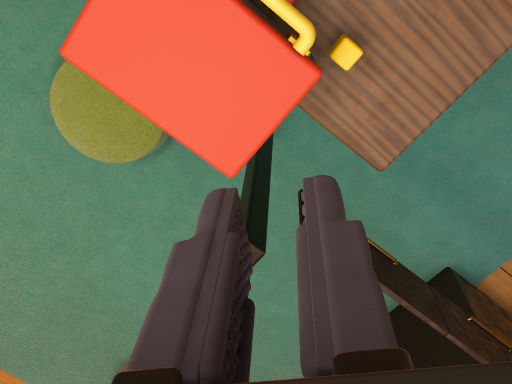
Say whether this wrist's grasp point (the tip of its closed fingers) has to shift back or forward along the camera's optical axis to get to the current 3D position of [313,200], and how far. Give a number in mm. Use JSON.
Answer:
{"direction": "back", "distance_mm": 22}

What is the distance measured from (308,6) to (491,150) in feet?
3.683

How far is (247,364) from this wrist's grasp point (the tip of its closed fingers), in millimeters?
52

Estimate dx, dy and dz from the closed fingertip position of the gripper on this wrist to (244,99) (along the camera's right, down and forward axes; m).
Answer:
(-0.021, -0.122, 0.423)

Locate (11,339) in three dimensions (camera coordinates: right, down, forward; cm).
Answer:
(-103.2, 62.2, 199.4)

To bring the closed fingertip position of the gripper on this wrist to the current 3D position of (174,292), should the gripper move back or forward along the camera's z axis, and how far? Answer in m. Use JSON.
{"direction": "back", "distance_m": 0.050}

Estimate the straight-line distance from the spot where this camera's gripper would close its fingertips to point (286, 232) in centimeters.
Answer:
153.5

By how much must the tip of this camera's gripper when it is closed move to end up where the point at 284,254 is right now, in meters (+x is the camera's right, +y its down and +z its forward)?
(0.097, 0.219, 1.569)

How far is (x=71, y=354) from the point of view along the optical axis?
6.608ft

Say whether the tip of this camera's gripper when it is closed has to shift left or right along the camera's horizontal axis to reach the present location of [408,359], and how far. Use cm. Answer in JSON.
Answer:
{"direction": "right", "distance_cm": 1.8}

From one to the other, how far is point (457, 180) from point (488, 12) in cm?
103.5

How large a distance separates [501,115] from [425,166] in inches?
10.50

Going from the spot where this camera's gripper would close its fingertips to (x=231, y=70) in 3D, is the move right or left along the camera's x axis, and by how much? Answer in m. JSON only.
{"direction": "left", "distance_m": 0.036}

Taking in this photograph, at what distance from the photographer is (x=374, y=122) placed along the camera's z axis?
677mm

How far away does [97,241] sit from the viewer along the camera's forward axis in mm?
1742

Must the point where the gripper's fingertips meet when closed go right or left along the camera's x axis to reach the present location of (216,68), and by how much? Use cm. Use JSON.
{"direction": "left", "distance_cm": 5.3}

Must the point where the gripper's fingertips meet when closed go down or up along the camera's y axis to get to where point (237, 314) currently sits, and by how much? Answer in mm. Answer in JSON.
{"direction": "down", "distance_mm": 22}

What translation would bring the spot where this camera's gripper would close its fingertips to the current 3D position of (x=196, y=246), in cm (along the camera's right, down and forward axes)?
(-2.1, 0.5, -3.5)

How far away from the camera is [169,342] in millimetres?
89

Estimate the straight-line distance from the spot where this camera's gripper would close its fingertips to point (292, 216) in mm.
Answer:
1502
